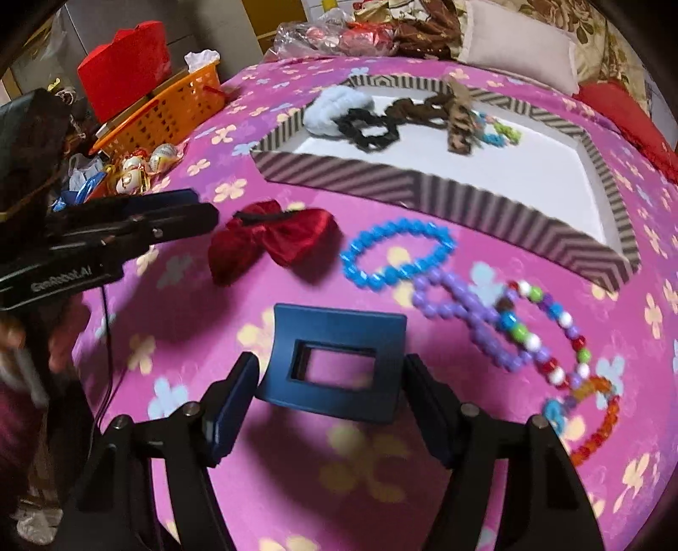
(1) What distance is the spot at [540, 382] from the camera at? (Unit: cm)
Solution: 9.9 centimetres
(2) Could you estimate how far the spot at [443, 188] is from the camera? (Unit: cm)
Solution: 13.7 centimetres
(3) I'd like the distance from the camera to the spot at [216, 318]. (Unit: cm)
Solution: 16.6 centimetres
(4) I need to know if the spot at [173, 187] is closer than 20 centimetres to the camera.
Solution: no
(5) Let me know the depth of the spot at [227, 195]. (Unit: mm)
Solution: 237 millimetres
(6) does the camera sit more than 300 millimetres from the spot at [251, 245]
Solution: no
